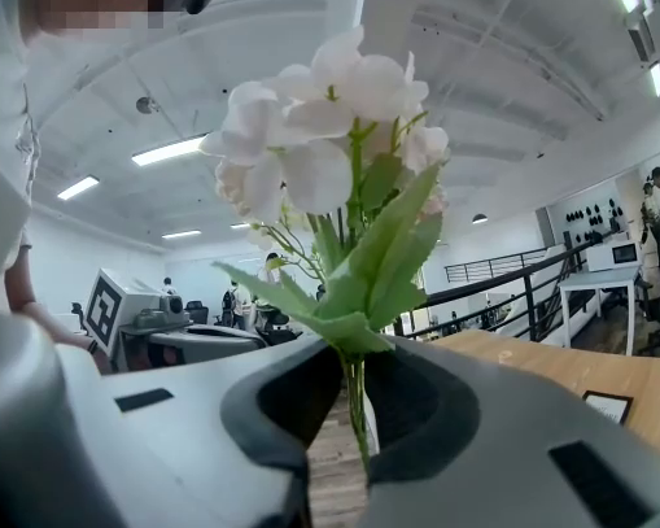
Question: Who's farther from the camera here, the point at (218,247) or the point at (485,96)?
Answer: the point at (218,247)

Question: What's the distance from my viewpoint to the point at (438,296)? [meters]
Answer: 1.24m

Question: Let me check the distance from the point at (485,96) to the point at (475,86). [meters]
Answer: 0.38m

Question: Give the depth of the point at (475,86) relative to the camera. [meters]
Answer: 1.70m

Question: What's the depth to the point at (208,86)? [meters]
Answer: 1.67m

